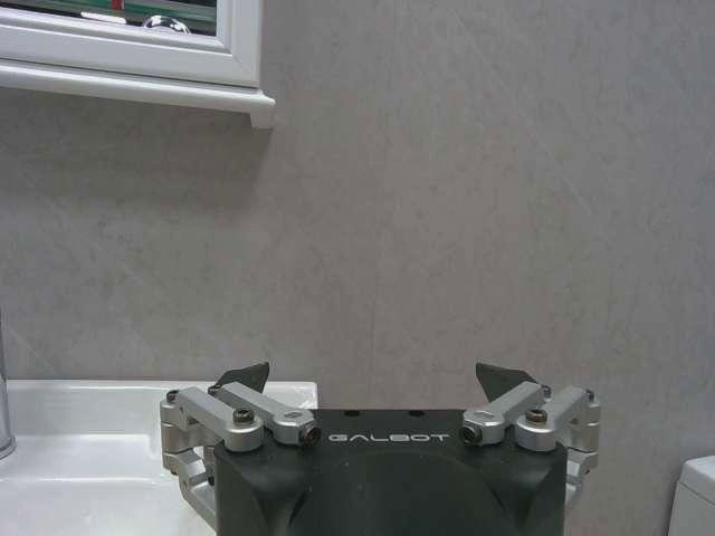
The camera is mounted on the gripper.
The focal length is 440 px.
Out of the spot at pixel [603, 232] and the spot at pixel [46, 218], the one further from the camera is the spot at pixel [603, 232].
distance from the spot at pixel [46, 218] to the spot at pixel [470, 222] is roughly 59.0cm
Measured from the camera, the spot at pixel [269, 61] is 58.9cm away.
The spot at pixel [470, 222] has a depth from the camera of 66.5cm.
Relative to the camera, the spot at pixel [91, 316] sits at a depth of 59.3cm.
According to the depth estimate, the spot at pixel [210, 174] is 59.6cm from the camera.
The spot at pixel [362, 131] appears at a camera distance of 62.2cm.
